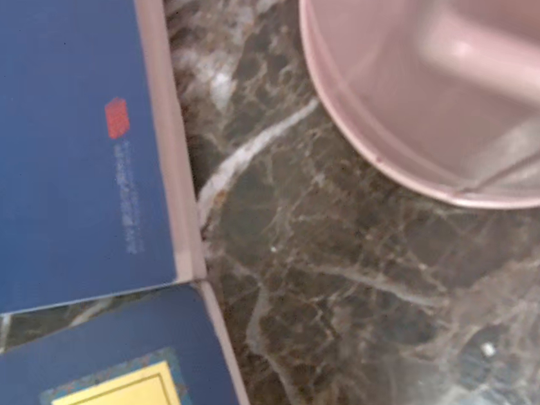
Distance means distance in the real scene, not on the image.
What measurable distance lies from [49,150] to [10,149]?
0.038 feet

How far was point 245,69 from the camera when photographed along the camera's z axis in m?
0.114

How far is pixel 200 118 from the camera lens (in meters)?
0.114

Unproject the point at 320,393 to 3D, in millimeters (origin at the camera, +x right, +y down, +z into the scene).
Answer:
(12, 44, 101)

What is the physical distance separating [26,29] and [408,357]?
11.6 centimetres

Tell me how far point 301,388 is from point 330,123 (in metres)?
0.061

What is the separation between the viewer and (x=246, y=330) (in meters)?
0.105

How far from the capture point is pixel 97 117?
0.323 ft

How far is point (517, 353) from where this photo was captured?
3.90 inches

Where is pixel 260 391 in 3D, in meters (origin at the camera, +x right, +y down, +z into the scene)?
(-0.003, 0.044, 0.103)

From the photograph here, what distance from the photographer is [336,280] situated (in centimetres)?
10.5

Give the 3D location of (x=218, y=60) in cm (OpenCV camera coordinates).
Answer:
(-1.4, -3.3, 11.6)

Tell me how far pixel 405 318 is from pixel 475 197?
3.0 centimetres

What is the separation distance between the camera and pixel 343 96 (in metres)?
0.099

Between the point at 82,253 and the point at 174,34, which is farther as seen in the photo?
the point at 174,34

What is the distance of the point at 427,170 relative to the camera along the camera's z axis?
93 millimetres

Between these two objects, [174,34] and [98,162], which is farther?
[174,34]

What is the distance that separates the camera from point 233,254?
108 millimetres

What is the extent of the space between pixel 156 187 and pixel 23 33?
0.050 metres

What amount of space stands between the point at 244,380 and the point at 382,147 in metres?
0.061
